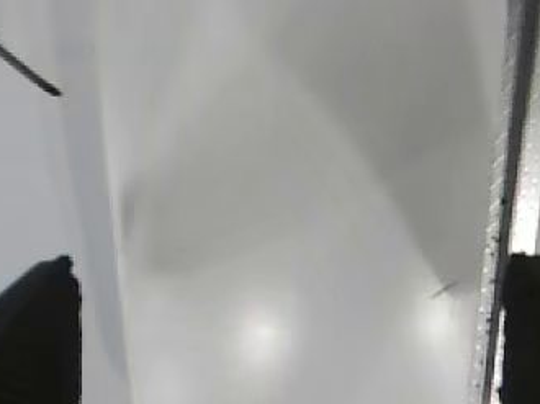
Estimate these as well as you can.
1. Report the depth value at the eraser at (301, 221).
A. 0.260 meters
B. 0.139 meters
B.
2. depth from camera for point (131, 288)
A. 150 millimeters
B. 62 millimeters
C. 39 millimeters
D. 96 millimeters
A.
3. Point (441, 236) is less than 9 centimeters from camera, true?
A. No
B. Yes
A.
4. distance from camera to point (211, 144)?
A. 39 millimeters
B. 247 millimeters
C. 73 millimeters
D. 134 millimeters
D.
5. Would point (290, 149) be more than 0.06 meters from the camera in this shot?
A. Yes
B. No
A.
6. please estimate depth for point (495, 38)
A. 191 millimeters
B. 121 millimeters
B.
